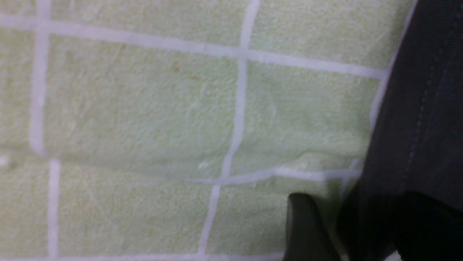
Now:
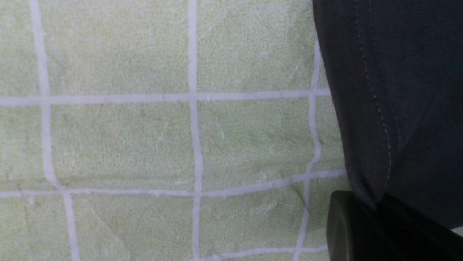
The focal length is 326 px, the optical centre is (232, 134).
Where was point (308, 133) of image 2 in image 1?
[366, 124]
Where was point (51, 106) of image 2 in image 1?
[51, 35]
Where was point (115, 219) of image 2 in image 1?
[114, 198]
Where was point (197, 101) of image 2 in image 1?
[247, 61]
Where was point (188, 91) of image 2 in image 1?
[238, 44]
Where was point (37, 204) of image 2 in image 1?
[12, 165]
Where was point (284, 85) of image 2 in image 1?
[355, 59]
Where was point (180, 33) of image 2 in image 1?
out of view
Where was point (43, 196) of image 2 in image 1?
[23, 156]
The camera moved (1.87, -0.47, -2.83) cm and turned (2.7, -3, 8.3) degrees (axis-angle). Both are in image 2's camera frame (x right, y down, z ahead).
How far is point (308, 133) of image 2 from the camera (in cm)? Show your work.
In image 1: (366, 124)
Lens distortion: small
Corrected for the turn = (366, 124) rotated by (-2.7, 3, -8.3) degrees = (384, 118)
Shift in x = 384 - 308 = 76 px
Pixels from centre = 384 - 232 = 152 px
Depth = (focal length * move right - pixels from centre * move ahead) / shift = (326 * 1.87 - 152 * (-2.83)) / 76 = (609.62 - (-430.16)) / 76 = 1039.78 / 76 = 13.7 cm
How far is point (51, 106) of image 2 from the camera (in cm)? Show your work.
In image 1: (51, 35)
Lens distortion: small
Corrected for the turn = (51, 35) rotated by (-2.7, 3, -8.3) degrees = (64, 79)
Shift in y = 79 - 106 = -27 px
Pixels from centre = 79 - 134 = -55 px
Depth = (focal length * move down - pixels from centre * move ahead) / shift = (326 * (-0.47) - (-55) * (-2.83)) / (-27) = (-153.22 - 155.65) / (-27) = -308.87 / (-27) = 11.4 cm
